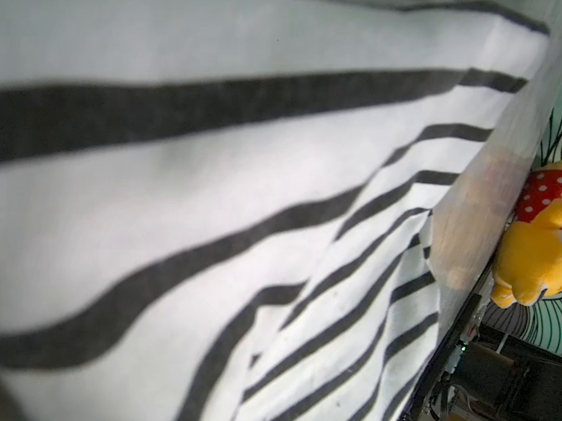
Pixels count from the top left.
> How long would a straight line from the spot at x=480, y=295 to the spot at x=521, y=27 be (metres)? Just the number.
0.567
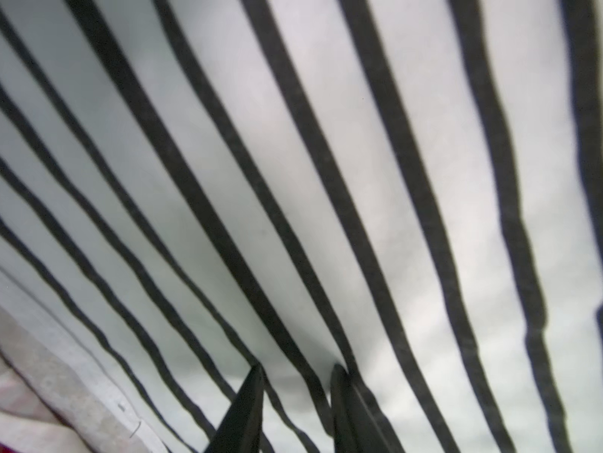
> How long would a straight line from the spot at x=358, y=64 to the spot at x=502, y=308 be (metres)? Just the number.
0.073
